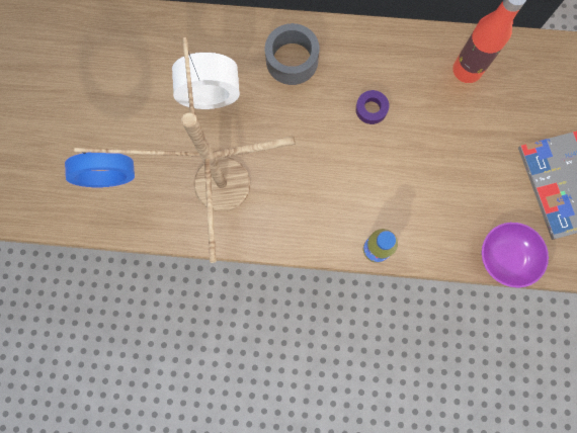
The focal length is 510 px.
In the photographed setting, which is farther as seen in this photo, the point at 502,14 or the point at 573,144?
the point at 573,144

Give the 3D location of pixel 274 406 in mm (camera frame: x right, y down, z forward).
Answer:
(-44, 613, 1651)

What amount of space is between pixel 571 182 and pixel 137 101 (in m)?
0.849

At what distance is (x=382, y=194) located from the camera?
38.54 inches

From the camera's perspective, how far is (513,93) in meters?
1.018

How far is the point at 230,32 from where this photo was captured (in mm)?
1053

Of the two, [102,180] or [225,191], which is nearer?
[102,180]

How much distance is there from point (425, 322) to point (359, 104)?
0.957m

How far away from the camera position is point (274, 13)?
41.75 inches

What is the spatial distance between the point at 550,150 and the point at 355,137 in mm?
368

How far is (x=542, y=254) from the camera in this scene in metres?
0.927

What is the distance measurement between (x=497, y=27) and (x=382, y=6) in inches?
25.25

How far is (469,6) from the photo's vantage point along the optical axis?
140.0 cm

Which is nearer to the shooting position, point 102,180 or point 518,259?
point 102,180

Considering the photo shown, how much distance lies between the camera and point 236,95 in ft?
2.924

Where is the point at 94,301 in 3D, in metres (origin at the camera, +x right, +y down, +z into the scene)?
(-0.653, 0.288, 1.727)

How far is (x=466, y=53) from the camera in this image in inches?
37.54
